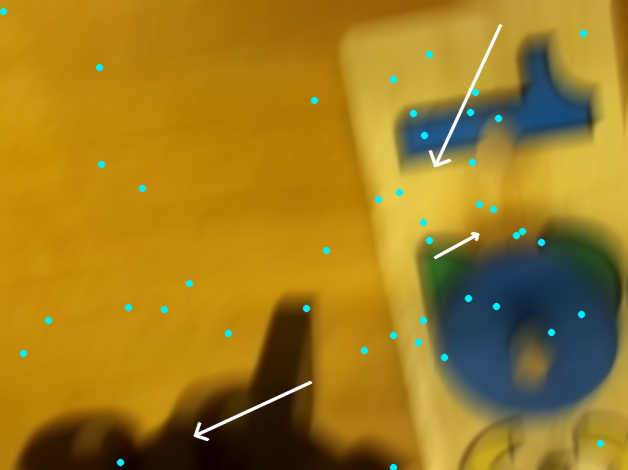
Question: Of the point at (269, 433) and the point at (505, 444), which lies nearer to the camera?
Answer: the point at (269, 433)

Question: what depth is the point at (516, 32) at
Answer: 0.163 m

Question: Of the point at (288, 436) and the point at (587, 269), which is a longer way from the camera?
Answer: the point at (587, 269)

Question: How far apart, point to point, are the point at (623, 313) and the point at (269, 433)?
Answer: 0.100 m

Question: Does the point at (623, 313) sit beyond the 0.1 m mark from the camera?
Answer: yes

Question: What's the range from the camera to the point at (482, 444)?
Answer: 0.188 m

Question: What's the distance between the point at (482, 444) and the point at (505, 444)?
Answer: 0.005 m

